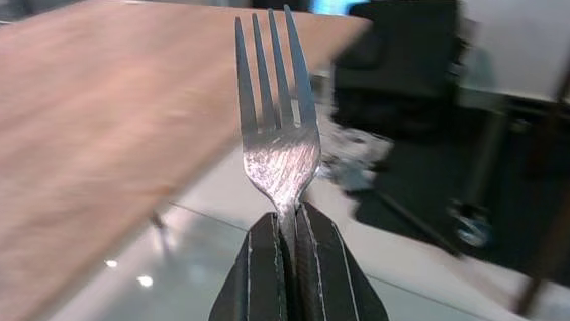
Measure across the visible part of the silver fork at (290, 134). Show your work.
True span ≈ 2.3 cm
Opposite edges: (243, 138), (317, 132)
Span in the image = √((317 − 243)² + (138 − 132)²) = 74 px
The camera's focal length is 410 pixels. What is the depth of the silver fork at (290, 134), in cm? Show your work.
Distance from the camera = focal length × true span / span in the image = 410 × 2.3 / 74 = 12.7 cm
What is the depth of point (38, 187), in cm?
32.5
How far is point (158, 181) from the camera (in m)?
0.315
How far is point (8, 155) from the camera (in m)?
0.374
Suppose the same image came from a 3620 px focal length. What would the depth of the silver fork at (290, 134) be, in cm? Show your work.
Distance from the camera = focal length × true span / span in the image = 3620 × 2.3 / 74 = 112.5 cm
